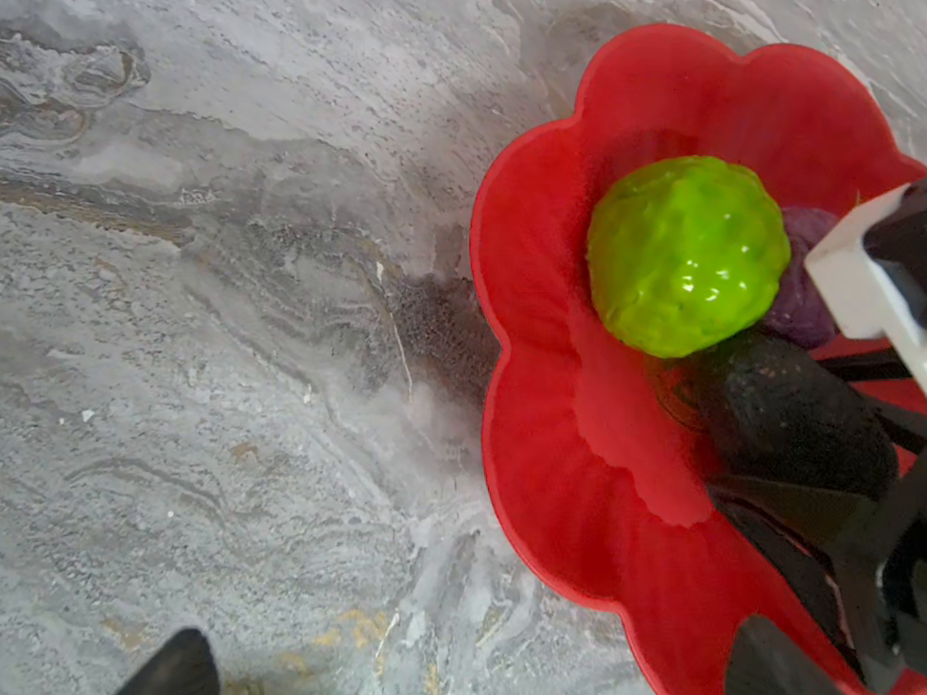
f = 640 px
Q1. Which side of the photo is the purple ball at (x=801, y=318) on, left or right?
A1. Right

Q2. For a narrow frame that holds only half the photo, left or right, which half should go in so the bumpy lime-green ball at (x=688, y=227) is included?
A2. Right

